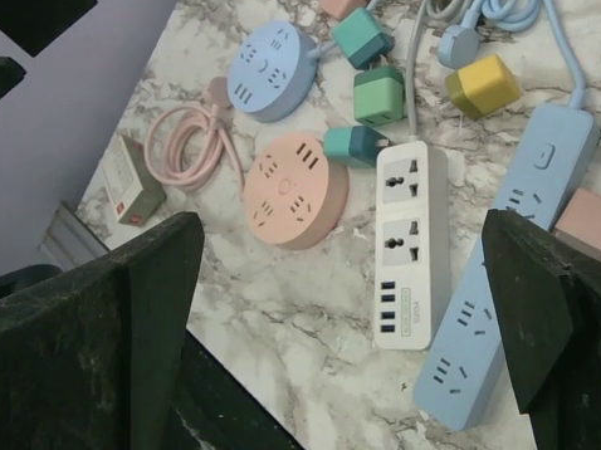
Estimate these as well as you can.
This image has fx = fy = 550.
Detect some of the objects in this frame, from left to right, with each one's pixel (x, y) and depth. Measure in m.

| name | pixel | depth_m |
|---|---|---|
| beige small box | [133, 192] | 0.648 |
| blue round power socket | [274, 69] | 0.571 |
| pink round power socket | [294, 195] | 0.498 |
| teal plug adapter | [360, 146] | 0.458 |
| green cube | [361, 39] | 0.509 |
| green cube | [379, 93] | 0.481 |
| white power strip | [411, 244] | 0.410 |
| blue power strip | [455, 385] | 0.361 |
| yellow cube | [484, 86] | 0.407 |

